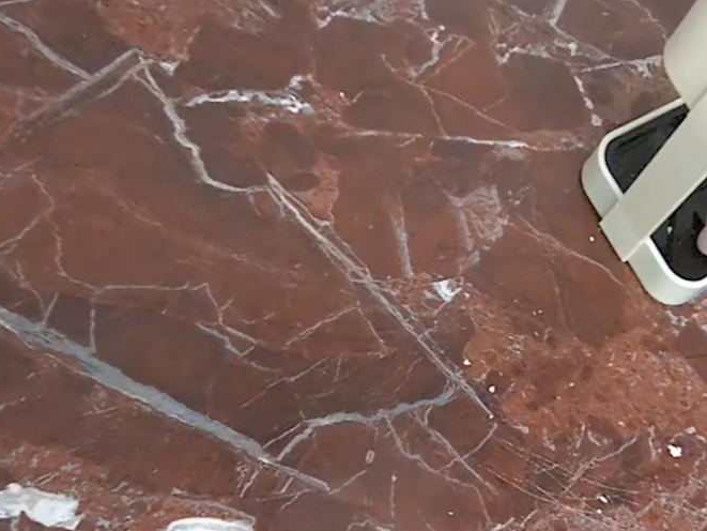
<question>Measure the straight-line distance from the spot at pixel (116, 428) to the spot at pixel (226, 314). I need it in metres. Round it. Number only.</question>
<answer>0.06</answer>
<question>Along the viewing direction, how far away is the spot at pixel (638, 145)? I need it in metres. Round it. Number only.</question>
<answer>0.34</answer>
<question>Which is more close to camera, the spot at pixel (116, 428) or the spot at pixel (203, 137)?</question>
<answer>spot at pixel (116, 428)</answer>
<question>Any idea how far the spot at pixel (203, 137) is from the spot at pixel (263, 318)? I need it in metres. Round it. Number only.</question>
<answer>0.08</answer>
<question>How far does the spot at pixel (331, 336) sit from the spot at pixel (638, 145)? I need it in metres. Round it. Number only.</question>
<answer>0.17</answer>
